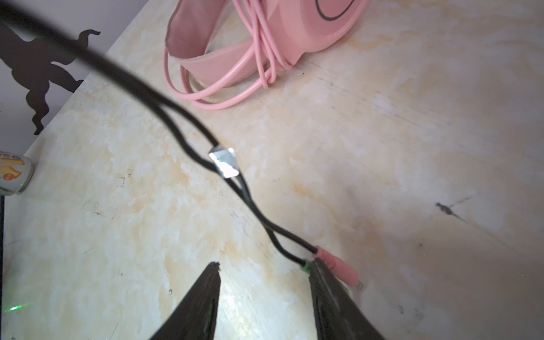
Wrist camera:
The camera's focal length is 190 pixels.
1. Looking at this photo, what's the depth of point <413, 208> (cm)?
11.7 cm
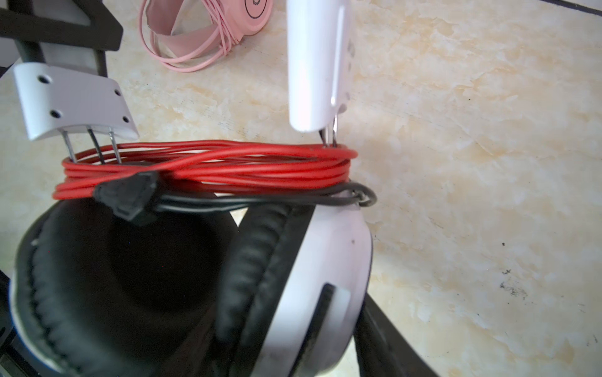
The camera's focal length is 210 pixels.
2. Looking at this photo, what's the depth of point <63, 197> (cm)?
9.3 cm
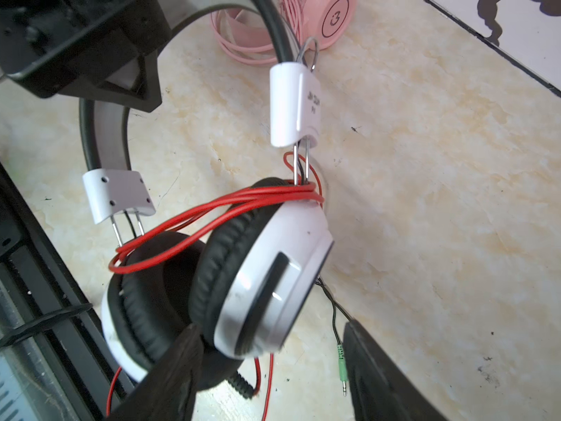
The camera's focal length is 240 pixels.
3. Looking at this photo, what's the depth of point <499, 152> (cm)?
36.3 cm
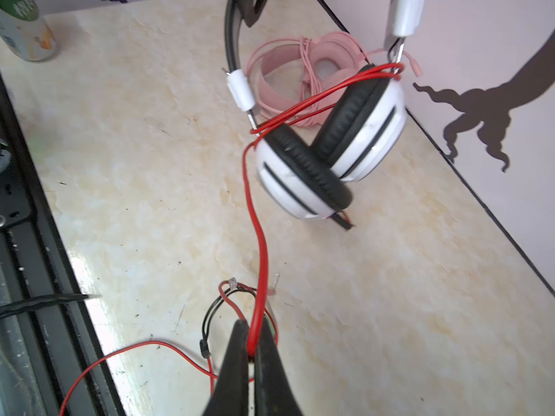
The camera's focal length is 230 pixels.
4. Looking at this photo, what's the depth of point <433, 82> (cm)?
55.8 cm
